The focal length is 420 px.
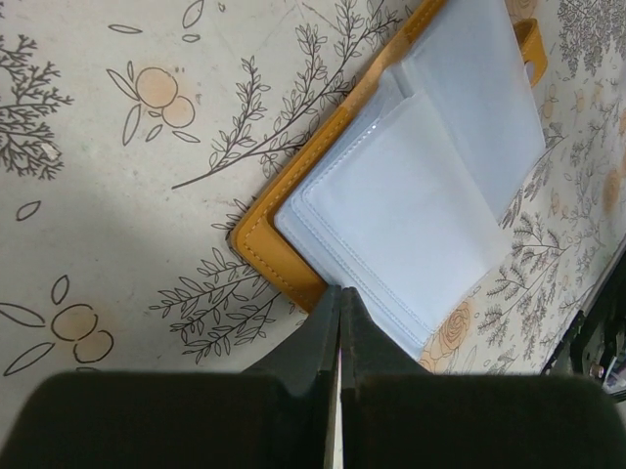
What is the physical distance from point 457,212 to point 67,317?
0.465ft

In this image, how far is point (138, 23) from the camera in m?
0.10

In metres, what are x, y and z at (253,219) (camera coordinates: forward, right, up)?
(0.127, -0.017, 0.004)

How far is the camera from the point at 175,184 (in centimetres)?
11.5

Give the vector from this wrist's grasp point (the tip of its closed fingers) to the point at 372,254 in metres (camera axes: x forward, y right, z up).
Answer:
(0.002, 0.011, 0.013)

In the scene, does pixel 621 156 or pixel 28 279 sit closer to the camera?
pixel 28 279

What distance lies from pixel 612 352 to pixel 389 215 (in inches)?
12.63

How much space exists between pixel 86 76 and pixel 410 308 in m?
0.13

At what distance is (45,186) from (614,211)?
394 millimetres

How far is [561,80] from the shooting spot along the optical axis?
0.24 meters

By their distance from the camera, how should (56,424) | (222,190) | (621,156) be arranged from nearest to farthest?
1. (56,424)
2. (222,190)
3. (621,156)

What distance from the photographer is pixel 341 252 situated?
0.14 m

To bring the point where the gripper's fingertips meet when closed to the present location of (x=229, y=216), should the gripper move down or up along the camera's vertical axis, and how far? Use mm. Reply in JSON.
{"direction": "up", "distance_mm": 26}

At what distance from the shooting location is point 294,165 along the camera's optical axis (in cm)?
13.3

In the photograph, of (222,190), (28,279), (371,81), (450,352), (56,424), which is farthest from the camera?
(450,352)

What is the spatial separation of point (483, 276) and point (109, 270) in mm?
160

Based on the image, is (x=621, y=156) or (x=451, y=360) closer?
(x=451, y=360)

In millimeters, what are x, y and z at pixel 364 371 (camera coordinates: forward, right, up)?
(75, 9, -25)

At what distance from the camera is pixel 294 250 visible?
136mm

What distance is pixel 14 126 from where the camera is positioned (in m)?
0.09

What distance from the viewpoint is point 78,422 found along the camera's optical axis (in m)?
0.03

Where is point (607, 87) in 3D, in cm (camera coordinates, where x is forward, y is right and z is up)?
(28.6, 21.3, 10.7)

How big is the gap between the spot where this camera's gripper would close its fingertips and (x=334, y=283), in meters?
0.006

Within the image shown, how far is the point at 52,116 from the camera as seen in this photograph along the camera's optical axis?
0.10 metres

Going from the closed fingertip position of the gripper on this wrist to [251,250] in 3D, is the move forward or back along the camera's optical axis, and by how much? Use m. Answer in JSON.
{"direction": "back", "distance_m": 0.021}

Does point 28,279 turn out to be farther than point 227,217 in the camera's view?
No
